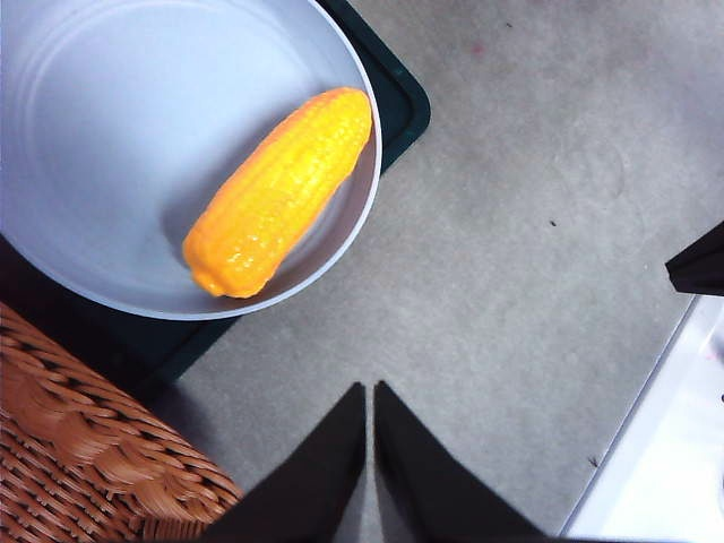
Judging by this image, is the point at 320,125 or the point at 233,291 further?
the point at 320,125

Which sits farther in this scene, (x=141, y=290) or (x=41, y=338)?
(x=141, y=290)

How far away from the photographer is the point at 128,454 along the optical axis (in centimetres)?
21.1

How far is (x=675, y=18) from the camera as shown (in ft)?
1.469

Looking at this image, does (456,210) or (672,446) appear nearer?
(456,210)

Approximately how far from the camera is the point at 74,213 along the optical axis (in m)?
0.258

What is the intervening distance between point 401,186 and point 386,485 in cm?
24.9

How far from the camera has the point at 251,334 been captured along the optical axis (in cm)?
28.4

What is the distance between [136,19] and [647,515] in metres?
0.449

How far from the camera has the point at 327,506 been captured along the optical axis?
0.075 meters

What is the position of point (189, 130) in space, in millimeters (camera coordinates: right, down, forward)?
(-101, -79, 289)

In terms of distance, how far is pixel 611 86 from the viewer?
40.8cm

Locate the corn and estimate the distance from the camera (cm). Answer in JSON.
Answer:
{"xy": [279, 190], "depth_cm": 25.0}

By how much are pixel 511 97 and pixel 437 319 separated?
0.174m

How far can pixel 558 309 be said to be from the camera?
1.170 ft

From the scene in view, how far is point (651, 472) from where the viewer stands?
1.182 ft

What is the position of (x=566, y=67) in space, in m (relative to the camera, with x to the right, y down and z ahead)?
(0.149, -0.157, 0.395)

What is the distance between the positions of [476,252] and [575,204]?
0.308ft
